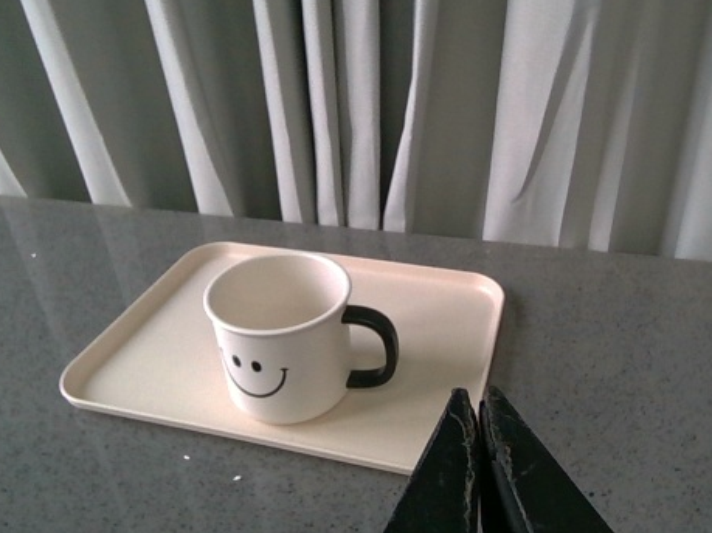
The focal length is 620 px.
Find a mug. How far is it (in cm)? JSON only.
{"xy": [279, 313], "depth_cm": 45.0}
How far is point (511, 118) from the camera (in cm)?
53.8
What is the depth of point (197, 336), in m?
0.502
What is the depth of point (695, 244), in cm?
58.8
